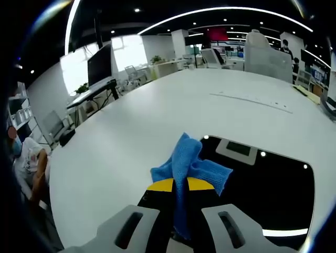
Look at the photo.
**Question:** The big white table seen at column 158, row 116 — depth?
A. 14.6 cm B. 54.2 cm C. 7.6 cm D. 28.1 cm
**Answer:** D.

**Question:** From where this photo was taken, how far away is pixel column 184, row 66?
A. 236.9 cm B. 722.8 cm C. 413.8 cm
**Answer:** C.

**Question:** need distance pixel column 184, row 66 to pixel column 229, row 116
A. 473.2 cm B. 794.7 cm
**Answer:** A.

**Question:** What's the depth to the blue cleaning cloth seen at column 189, row 163?
A. 3.0 cm B. 5.9 cm C. 11.7 cm D. 1.5 cm
**Answer:** C.

**Question:** Say the depth of pixel column 103, row 186.
A. 20.1 cm B. 13.7 cm C. 6.4 cm D. 9.4 cm
**Answer:** B.

**Question:** Given 7 cm, is pixel column 200, row 153 nearer the camera than that?
A. No B. Yes
**Answer:** A.

**Question:** Hey, which is nearer the camera, pixel column 178, row 75 or pixel column 229, row 116?
A. pixel column 178, row 75 B. pixel column 229, row 116
**Answer:** B.

